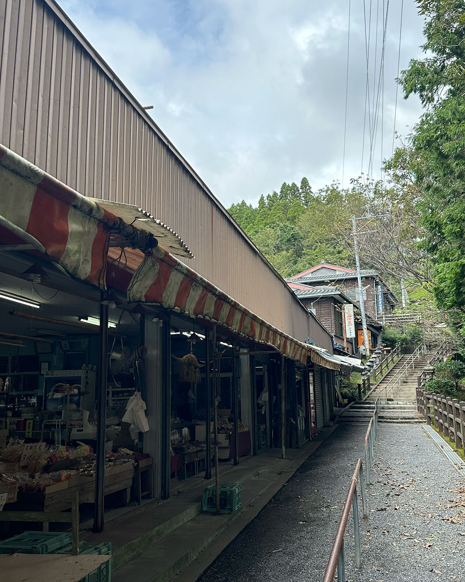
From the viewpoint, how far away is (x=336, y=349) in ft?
105

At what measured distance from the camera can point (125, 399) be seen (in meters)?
10.3

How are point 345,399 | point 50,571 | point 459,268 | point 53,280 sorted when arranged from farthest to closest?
point 345,399 > point 459,268 > point 53,280 > point 50,571

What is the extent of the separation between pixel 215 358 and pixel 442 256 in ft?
28.1

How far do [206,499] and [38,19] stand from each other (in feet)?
22.6

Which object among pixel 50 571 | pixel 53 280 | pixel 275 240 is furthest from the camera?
pixel 275 240

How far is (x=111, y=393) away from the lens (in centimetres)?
1057

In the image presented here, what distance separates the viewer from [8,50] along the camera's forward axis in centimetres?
450

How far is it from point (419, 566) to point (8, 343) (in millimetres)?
7284

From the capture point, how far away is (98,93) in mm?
6170

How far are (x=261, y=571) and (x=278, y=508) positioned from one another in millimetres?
3049

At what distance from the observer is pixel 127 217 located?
3.58 metres

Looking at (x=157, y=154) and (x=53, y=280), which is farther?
(x=157, y=154)

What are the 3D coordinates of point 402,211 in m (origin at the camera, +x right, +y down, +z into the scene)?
(8.27, -3.86, 24.51)

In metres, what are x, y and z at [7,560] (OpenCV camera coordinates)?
(-1.70, 2.03, 3.87)

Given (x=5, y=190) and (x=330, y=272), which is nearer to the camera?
(x=5, y=190)

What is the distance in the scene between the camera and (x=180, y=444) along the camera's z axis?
1035 centimetres

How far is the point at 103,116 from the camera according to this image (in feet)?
20.6

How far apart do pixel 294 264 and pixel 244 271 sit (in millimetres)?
48520

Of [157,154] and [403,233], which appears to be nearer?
[157,154]

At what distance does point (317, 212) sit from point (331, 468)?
102 feet

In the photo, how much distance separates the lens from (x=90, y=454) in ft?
25.1

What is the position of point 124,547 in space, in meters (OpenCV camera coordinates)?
(-1.16, 2.77, 5.55)
